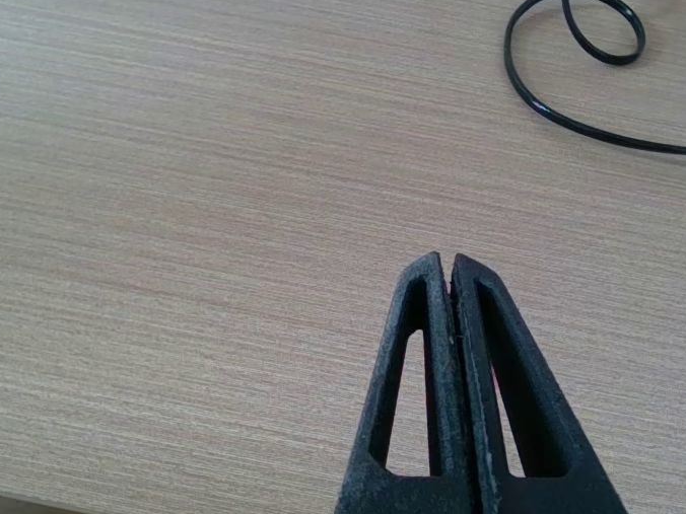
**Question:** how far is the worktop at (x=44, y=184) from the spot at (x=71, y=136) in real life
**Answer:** 3 cm

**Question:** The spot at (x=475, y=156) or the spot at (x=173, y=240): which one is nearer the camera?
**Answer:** the spot at (x=173, y=240)

